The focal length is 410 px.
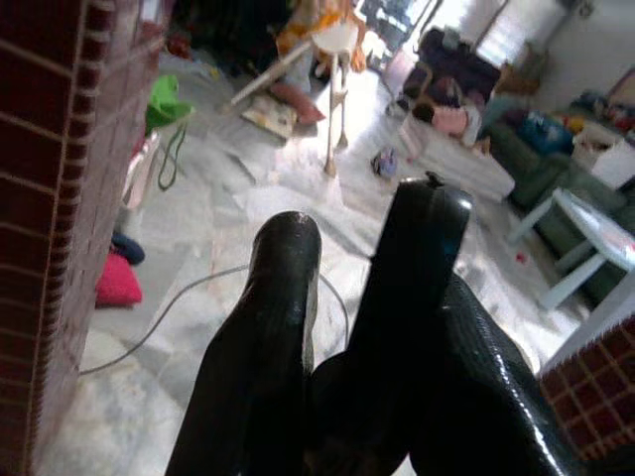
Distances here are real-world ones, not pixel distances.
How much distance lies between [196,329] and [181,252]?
0.263m

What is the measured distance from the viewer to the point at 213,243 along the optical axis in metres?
1.263

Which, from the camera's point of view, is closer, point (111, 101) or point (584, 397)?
point (111, 101)

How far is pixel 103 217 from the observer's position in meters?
0.448

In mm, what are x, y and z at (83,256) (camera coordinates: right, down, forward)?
(-249, 20, 425)

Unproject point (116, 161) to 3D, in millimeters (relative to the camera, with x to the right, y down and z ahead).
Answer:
(-202, -76, 401)

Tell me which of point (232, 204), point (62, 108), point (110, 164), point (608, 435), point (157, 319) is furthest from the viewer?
point (232, 204)

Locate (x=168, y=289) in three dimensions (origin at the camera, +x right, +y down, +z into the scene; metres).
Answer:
(-0.397, 0.136, 1.057)

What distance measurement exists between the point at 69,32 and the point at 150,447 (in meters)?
0.779

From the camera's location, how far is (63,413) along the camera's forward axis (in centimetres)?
74.1

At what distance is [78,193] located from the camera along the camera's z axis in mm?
324

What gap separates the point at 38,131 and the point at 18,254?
129 millimetres

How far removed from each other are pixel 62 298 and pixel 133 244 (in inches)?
27.48

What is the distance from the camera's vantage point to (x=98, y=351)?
0.865 meters

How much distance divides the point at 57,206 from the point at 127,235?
823 mm

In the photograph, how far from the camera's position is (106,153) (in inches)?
14.03

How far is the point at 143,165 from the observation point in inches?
31.74

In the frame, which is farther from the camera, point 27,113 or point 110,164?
point 110,164

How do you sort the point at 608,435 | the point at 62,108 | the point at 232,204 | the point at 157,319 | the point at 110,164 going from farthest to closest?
the point at 232,204 → the point at 157,319 → the point at 608,435 → the point at 110,164 → the point at 62,108

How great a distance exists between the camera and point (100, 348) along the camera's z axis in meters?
0.871

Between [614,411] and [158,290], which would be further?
[158,290]

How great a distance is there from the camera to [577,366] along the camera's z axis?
2.592ft

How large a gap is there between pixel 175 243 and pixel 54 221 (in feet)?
2.887
